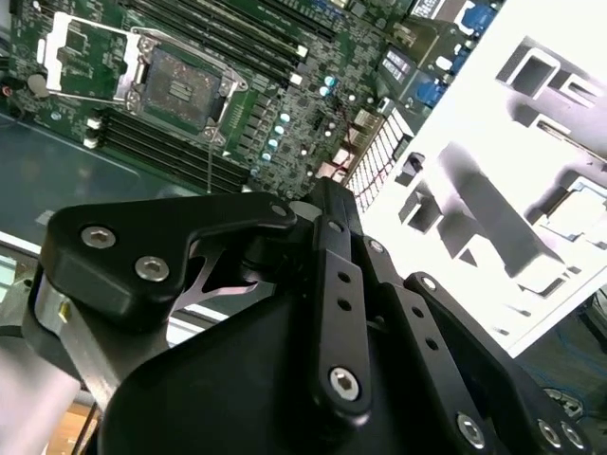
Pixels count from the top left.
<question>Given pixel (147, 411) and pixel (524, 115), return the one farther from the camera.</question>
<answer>pixel (524, 115)</answer>
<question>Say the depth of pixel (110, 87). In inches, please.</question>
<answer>13.0</answer>
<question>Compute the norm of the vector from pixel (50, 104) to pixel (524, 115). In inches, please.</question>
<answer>16.9</answer>
